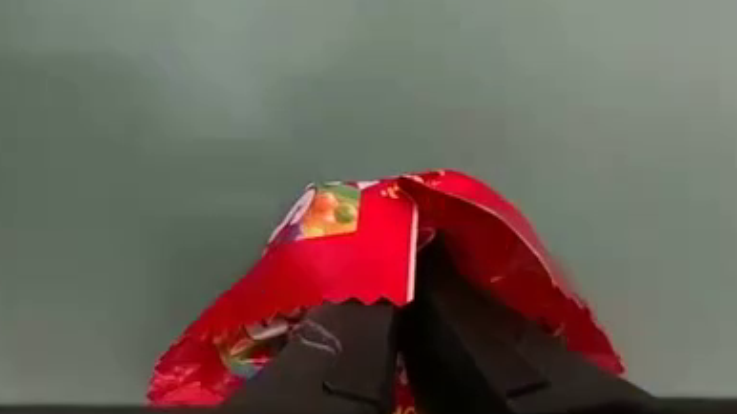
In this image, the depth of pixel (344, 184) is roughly 0.100 m.
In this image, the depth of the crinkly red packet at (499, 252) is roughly 0.091 m.
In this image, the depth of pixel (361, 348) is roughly 0.070 m.
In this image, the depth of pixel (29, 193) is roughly 0.112 m.
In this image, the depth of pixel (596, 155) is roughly 0.100 m.
